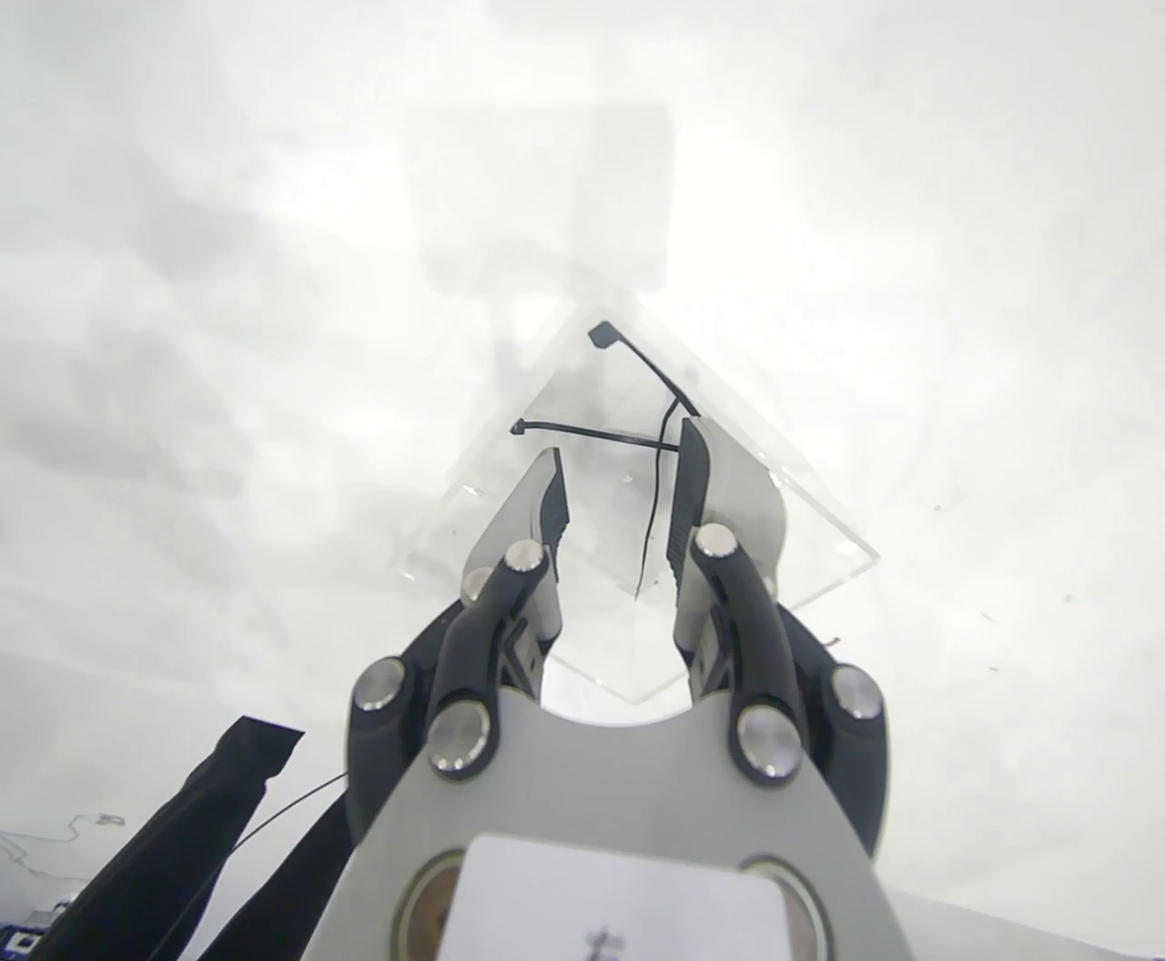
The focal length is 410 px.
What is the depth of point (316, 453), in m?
0.145
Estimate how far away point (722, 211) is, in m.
0.103
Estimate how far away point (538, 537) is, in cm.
9.7
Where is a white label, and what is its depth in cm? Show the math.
Location: (528, 899)
Endpoints: (454, 897), (782, 897)
Size in the image = 782 - 454 = 328 px
Real size ≈ 3.8 cm
Depth = focal length · real size / size in the image = 410 · 3.8 / 328 = 4.8 cm
